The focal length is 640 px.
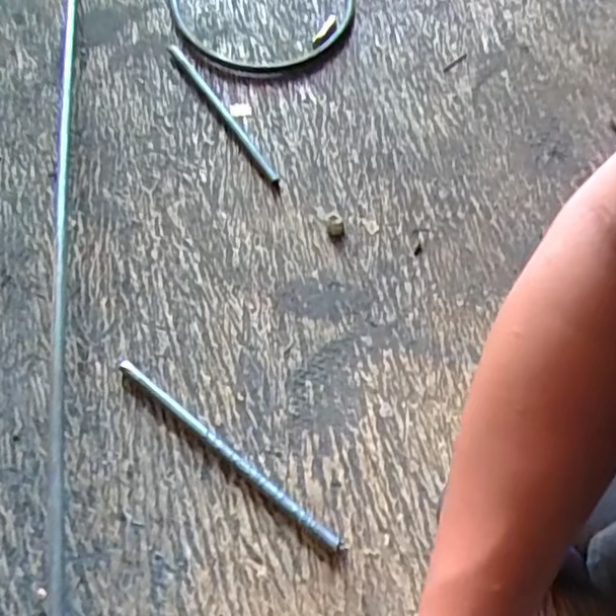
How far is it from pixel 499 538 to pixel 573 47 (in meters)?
0.683

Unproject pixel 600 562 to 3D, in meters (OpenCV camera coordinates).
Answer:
(0.170, 0.148, 0.371)

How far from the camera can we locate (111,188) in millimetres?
690

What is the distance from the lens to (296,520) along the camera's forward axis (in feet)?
1.719

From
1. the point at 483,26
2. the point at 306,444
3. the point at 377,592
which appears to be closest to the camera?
the point at 377,592

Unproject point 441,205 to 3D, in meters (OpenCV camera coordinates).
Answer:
(0.139, -0.107, 0.664)

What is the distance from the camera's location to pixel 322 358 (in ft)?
1.948

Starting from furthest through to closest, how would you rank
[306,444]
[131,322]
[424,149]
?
[424,149]
[131,322]
[306,444]

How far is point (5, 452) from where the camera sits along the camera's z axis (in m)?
0.560

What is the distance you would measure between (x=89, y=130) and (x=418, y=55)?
1.304 feet

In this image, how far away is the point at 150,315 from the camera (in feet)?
2.031

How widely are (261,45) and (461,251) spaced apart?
36.8 cm

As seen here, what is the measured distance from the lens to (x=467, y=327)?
1.979ft

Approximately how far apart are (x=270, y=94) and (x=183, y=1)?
0.207 meters

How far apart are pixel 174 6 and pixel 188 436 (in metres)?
0.570

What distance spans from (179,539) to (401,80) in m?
0.552

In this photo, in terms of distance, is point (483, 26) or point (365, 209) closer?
point (365, 209)

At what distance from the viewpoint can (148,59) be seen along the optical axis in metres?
0.778

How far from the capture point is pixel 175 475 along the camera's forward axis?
549 millimetres

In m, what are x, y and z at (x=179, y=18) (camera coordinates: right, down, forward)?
(-0.162, -0.366, 0.805)

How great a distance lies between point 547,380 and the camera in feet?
0.840

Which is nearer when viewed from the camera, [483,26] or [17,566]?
[17,566]
